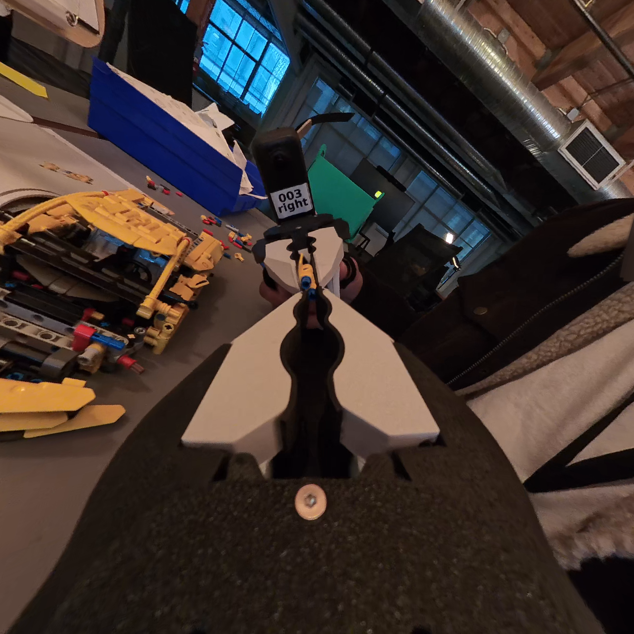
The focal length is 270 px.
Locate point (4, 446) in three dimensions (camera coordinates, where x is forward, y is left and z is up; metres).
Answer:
(0.120, 0.141, -0.059)

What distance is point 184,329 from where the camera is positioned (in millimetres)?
241

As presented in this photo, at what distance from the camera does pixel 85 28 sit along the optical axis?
33.7cm

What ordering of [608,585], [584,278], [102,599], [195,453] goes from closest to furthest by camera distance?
[102,599], [195,453], [608,585], [584,278]

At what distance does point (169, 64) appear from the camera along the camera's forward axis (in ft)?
3.73

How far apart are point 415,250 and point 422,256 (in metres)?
0.08

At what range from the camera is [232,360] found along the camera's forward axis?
0.09 m

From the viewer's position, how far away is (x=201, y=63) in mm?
4907

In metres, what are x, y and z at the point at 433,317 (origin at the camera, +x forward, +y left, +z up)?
(0.357, -0.156, -0.001)

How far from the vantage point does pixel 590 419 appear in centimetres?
19.7

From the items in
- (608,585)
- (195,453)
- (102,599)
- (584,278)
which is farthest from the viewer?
(584,278)

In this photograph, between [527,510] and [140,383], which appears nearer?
[527,510]

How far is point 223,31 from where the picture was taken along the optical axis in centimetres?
483.1

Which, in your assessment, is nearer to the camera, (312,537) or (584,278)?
(312,537)

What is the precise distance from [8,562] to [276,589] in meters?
0.13

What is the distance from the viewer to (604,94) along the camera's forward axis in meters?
2.99

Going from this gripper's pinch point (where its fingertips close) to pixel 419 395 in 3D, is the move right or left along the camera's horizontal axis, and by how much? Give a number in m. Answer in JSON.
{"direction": "right", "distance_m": 0.029}

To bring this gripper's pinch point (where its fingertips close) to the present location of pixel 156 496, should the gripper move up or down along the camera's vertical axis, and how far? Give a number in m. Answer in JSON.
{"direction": "down", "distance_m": 0.051}

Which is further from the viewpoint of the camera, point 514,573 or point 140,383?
point 140,383

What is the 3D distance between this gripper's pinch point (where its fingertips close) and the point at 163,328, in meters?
0.12

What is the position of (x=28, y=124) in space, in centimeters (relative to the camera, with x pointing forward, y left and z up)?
(34.5, 37.4, 24.9)

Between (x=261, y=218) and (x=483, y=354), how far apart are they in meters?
0.64

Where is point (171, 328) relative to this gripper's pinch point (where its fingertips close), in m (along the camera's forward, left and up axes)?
(0.045, 0.108, -0.023)

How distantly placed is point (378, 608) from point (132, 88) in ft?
2.13

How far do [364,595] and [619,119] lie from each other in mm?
5237

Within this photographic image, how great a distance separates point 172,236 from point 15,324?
10.9 cm

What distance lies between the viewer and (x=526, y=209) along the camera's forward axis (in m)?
4.81
